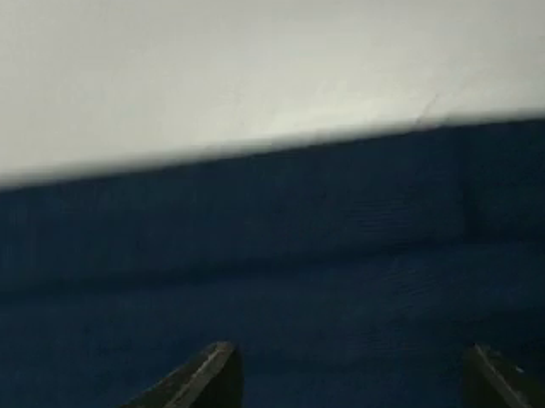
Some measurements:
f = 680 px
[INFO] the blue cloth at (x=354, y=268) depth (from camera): 27.2 cm
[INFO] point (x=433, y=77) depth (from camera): 26.3 cm
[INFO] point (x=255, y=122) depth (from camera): 29.1 cm
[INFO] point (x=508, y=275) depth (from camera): 25.0 cm
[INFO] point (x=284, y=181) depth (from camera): 28.5 cm
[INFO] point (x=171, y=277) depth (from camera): 30.3 cm
